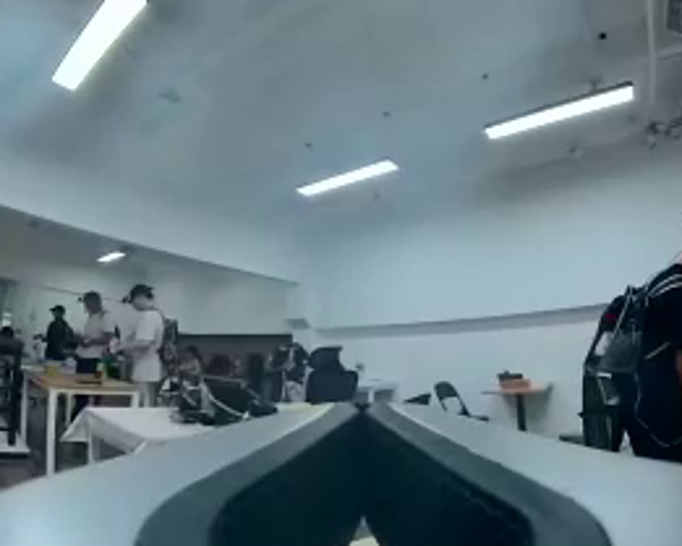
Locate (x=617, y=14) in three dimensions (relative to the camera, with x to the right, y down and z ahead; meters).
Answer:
(2.107, -1.905, 2.162)

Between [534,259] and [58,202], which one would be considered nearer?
[58,202]

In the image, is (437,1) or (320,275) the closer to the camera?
(437,1)

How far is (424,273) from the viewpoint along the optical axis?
4.729 m

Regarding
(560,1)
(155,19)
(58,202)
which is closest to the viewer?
(560,1)

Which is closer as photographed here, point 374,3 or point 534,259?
point 374,3

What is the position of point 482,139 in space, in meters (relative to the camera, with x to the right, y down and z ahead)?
(1.531, -1.425, 3.922)

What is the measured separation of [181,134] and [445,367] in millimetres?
4020

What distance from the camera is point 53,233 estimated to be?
593.5cm

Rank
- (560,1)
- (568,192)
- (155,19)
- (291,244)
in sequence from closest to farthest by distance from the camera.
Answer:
(560,1)
(155,19)
(568,192)
(291,244)

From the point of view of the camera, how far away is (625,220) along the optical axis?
334.3 cm

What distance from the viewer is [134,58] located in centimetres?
300.7

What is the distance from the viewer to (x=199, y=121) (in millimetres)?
3845

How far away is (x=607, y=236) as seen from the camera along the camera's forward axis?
11.339ft

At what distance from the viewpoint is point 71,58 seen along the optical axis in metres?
2.035

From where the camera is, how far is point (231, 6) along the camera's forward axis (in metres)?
2.515

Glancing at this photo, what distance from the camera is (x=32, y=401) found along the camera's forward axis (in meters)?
3.447

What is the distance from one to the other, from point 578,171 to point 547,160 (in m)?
0.385

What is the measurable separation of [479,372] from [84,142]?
4.857m

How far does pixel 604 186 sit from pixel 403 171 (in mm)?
2315

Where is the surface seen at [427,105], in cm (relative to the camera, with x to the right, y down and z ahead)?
(82.6, -160.3, 349.2)

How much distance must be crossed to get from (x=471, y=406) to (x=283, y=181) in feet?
11.747

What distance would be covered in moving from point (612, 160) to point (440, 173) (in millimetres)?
1978
